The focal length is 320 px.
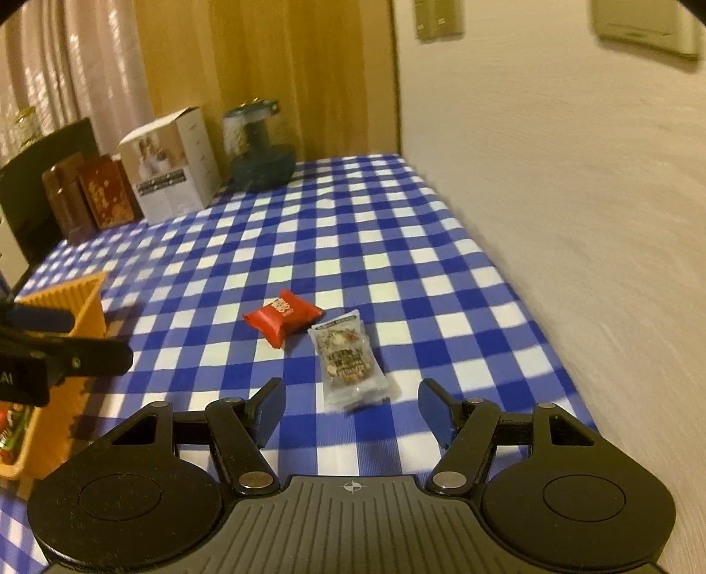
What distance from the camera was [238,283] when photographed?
14.37 inches

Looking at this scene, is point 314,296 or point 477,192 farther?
point 477,192

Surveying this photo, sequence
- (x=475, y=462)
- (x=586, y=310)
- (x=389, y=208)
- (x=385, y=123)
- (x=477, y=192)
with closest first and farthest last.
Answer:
(x=475, y=462), (x=586, y=310), (x=477, y=192), (x=389, y=208), (x=385, y=123)

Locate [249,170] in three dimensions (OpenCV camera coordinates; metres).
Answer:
(-0.182, -0.240, 0.532)

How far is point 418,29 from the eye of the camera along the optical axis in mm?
372

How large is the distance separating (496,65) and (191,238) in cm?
47.5

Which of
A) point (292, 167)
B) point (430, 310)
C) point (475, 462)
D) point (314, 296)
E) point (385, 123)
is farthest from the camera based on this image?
point (385, 123)

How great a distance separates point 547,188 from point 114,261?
0.62 metres

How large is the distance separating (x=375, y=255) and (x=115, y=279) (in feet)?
1.30

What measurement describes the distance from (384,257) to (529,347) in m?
0.19

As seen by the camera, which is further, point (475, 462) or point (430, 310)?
point (430, 310)

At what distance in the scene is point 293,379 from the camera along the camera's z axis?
0.26 m

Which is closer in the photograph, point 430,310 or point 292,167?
point 430,310

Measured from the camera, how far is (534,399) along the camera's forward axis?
0.706ft

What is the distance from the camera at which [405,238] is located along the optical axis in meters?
0.40

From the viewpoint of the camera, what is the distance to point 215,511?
0.05 m

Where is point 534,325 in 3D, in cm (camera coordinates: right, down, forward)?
(16.6, 1.8, 26.8)

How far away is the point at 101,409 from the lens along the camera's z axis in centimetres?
24.1

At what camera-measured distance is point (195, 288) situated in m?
0.37

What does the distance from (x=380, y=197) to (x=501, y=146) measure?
0.770 feet

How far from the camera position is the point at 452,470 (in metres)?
0.06

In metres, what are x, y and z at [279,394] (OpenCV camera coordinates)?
(-0.027, 0.033, 0.118)

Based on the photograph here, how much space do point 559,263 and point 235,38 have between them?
654 mm
